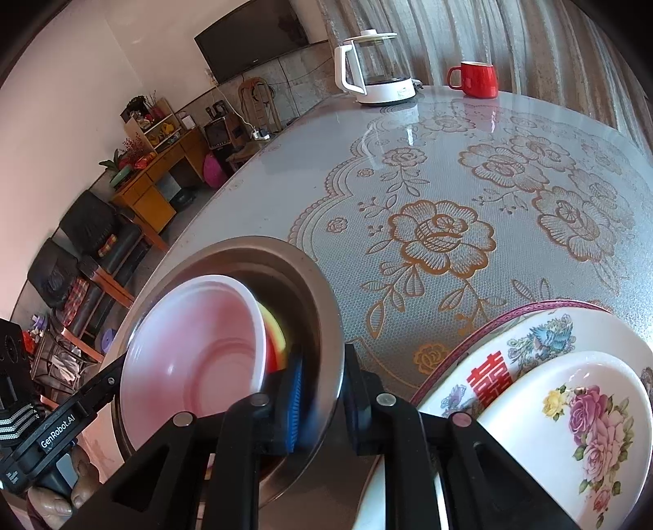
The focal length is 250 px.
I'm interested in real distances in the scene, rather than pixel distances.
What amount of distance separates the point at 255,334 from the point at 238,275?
68 millimetres

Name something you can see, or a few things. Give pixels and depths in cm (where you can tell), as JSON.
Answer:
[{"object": "red mug", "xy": [476, 80]}, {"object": "white kettle", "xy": [376, 69]}, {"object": "pink bowl", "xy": [192, 351], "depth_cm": 15.4}, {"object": "white floral bowl", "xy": [571, 424]}, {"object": "floral plate", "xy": [531, 347], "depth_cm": 8.3}]

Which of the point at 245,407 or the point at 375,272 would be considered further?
the point at 375,272

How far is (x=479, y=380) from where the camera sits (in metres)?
0.085

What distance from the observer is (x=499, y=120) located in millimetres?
276

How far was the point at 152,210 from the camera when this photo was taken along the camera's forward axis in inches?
79.64

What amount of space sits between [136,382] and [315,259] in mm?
167

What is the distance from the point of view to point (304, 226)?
0.241 meters

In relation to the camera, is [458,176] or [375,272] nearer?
[375,272]

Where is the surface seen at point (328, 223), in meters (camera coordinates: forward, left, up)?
(0.232, -0.007, 0.058)

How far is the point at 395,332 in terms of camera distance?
150 millimetres

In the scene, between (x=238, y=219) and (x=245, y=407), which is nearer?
(x=245, y=407)

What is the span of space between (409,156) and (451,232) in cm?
14.3

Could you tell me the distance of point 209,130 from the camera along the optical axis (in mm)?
2004

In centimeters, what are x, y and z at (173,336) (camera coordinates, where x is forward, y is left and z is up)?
(14.8, 10.1, -3.5)

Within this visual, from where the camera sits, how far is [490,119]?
0.285 meters

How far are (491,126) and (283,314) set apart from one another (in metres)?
0.416

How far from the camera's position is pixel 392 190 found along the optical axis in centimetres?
23.3
